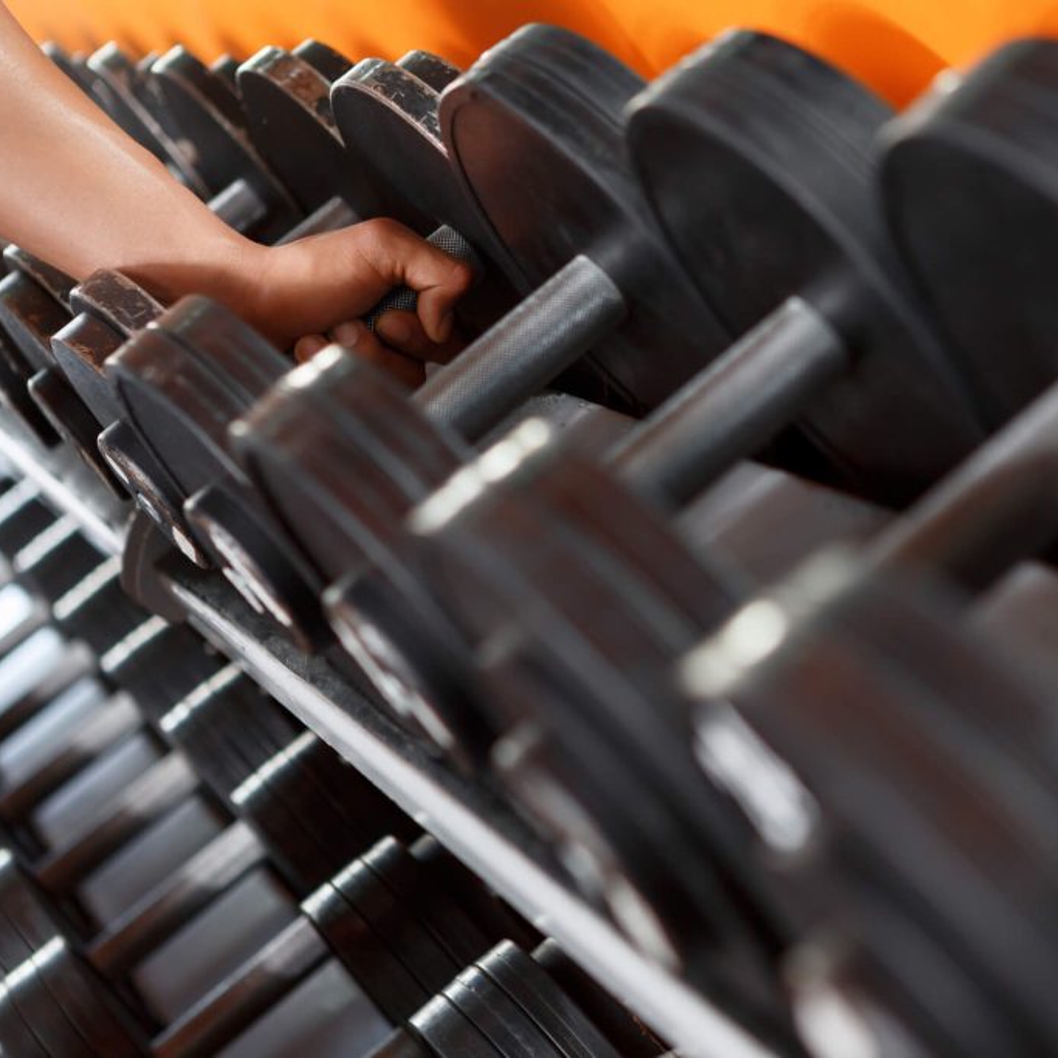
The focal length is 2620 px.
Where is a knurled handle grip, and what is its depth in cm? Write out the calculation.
Pixel: (525, 349)
Endpoints: (436, 420), (611, 279)
Apparent size = √((611 - 436)² + (420 - 279)²) = 225 px
Real size ≈ 10.6 cm
Distance from the camera = focal length · real size / apparent size = 2620 · 10.6 / 225 = 123.4 cm
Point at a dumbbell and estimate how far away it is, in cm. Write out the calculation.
Pixel: (620, 642)
Endpoints: (601, 888), (671, 76)
Apparent size = √((671 - 601)² + (888 - 76)²) = 815 px
Real size ≈ 27.0 cm
Distance from the camera = focal length · real size / apparent size = 2620 · 27.0 / 815 = 86.8 cm
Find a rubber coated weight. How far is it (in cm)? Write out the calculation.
Pixel: (635, 542)
Endpoints: (529, 803), (807, 61)
Apparent size = √((807 - 529)² + (803 - 61)²) = 792 px
Real size ≈ 26.8 cm
Distance from the camera = focal length · real size / apparent size = 2620 · 26.8 / 792 = 88.7 cm
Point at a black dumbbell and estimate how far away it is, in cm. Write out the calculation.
Pixel: (577, 236)
Endpoints: (358, 463), (634, 82)
Apparent size = √((634 - 358)² + (463 - 82)²) = 470 px
Real size ≈ 21.8 cm
Distance from the camera = focal length · real size / apparent size = 2620 · 21.8 / 470 = 121.5 cm
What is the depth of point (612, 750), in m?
0.89
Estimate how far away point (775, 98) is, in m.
1.01
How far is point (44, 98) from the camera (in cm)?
150.8
